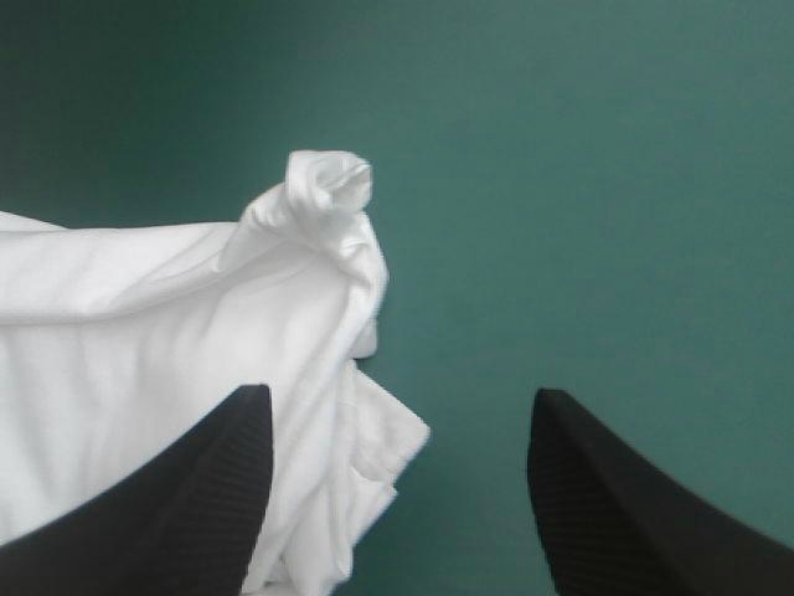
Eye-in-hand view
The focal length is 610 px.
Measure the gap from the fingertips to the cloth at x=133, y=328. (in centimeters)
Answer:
16.8
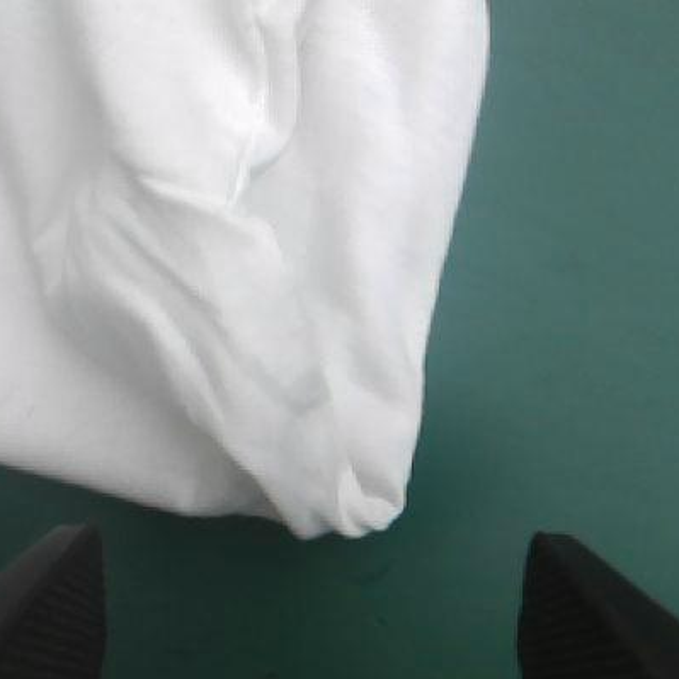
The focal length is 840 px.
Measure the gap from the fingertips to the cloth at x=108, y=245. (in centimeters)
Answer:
7.9
